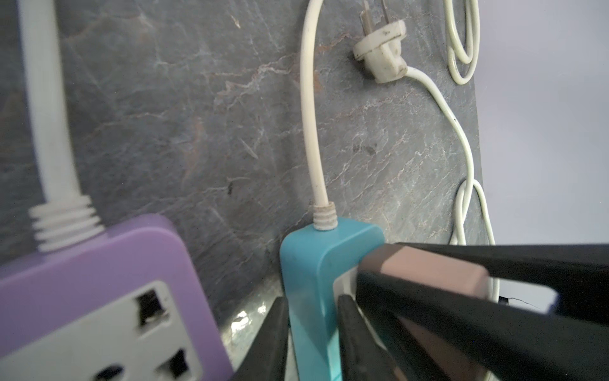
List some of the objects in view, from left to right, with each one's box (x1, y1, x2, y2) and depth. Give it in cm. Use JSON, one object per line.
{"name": "white power plug", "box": [0, 281, 203, 381], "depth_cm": 5.7}
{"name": "white power plug", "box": [353, 1, 408, 83], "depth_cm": 13.1}

